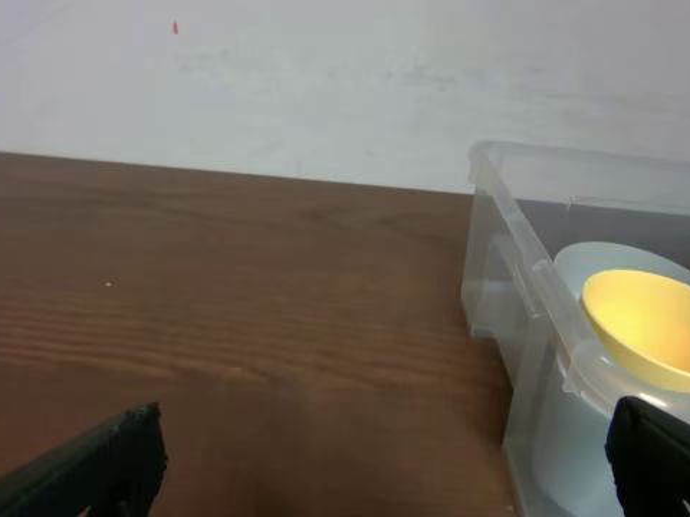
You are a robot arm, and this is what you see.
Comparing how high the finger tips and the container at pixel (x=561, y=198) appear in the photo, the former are lower.
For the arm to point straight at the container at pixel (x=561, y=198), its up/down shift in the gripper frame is 5.0 cm down.
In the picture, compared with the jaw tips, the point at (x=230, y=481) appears lower.
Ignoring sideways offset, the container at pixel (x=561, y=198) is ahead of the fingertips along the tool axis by 29.0 cm.
